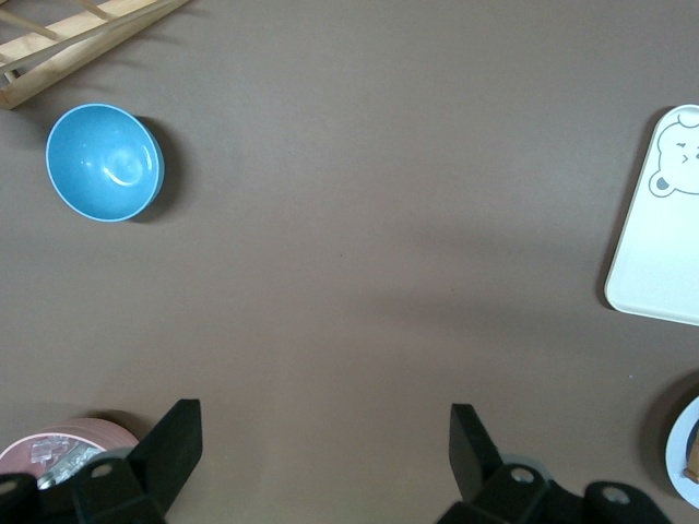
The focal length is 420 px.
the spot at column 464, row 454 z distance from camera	13 cm
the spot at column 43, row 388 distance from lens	61 cm
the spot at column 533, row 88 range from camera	52 cm
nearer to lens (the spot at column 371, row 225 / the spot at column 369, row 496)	The spot at column 371, row 225
